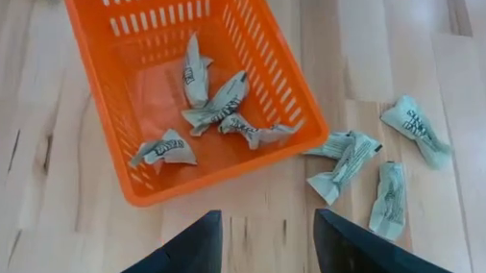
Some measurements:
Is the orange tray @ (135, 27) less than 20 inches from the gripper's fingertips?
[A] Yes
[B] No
A

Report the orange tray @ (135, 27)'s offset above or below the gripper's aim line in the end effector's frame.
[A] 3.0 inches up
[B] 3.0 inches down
A

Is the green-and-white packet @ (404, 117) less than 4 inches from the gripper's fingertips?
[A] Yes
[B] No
B

